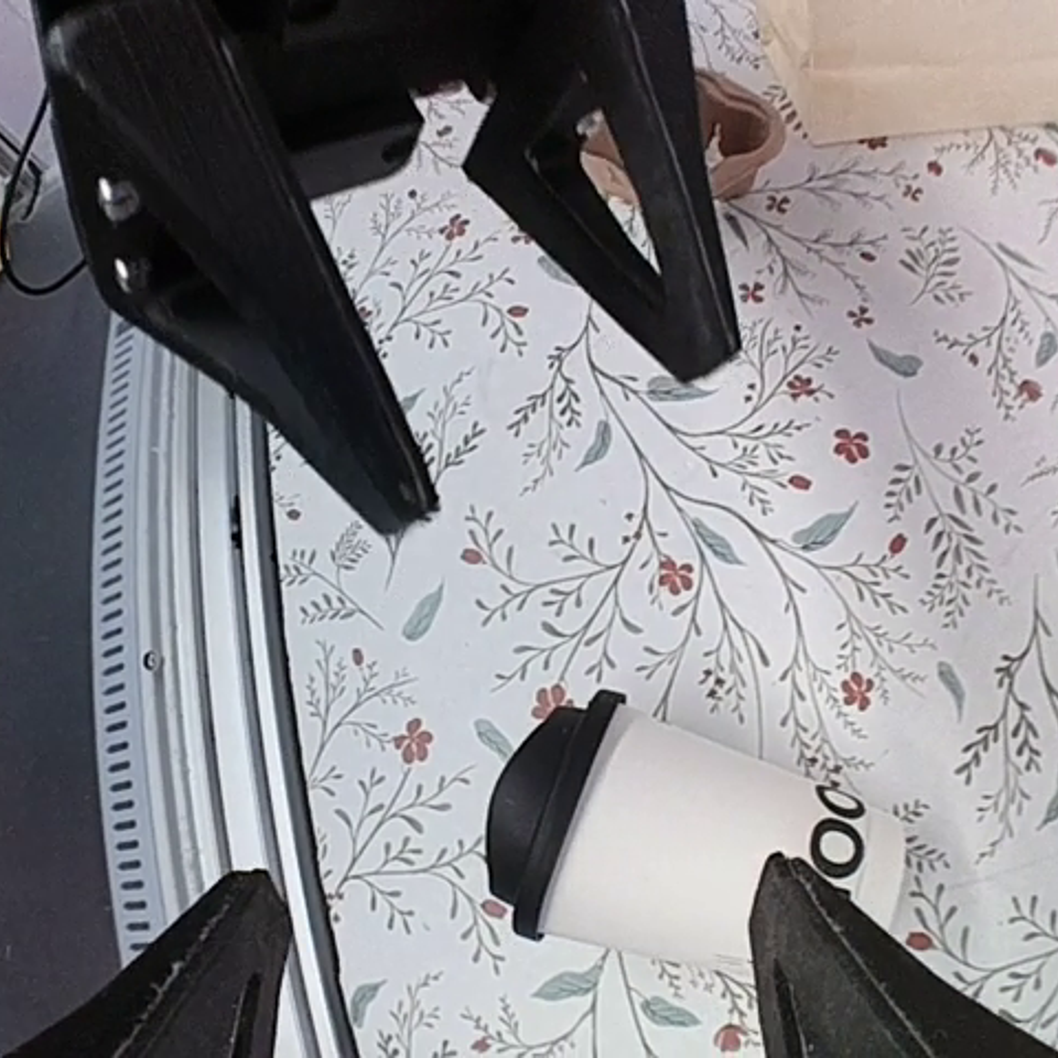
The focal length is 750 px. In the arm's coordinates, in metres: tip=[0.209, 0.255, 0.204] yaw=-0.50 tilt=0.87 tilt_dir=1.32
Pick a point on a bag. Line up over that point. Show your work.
Bag: pixel (869, 67)
Where the gripper would land: (626, 858)
Offset right in the picture ≈ 0.159 m
Offset up in the picture ≈ 0.340 m
Picture right, in the arm's axes = (cos(yaw), sin(yaw)) = (cos(-0.50), sin(-0.50)) = (0.878, -0.479)
Picture up, in the arm's axes = (-sin(yaw), cos(yaw)) = (0.479, 0.878)
Move = offset right · picture right + offset up · picture up = 0.159 · (0.878, -0.479) + 0.340 · (0.479, 0.878) = (0.302, 0.222) m
Target = tip + move = (0.209, 0.255) + (0.302, 0.222) = (0.511, 0.477) m
Distance to move = √(0.302² + 0.222²) = 0.375 m
Lined up before the move (within 0.02 m)? 0.375 ≥ 0.02, so no
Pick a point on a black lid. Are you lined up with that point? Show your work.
Black lid: pixel (536, 794)
Where the gripper would land: (626, 858)
Offset right in the picture ≈ -0.024 m
Offset up in the picture ≈ 0.020 m
Picture right, in the arm's axes = (cos(yaw), sin(yaw)) = (cos(-0.50), sin(-0.50)) = (0.878, -0.479)
Picture up, in the arm's axes = (-sin(yaw), cos(yaw)) = (0.479, 0.878)
Move = offset right · picture right + offset up · picture up = -0.024 · (0.878, -0.479) + 0.020 · (0.479, 0.878) = (-0.011, 0.029) m
Target = tip + move = (0.209, 0.255) + (-0.011, 0.029) = (0.198, 0.284) m
Distance to move = √((-0.011)² + 0.029²) = 0.031 m
Lined up (within 0.02 m)? 0.031 ≥ 0.02, so no
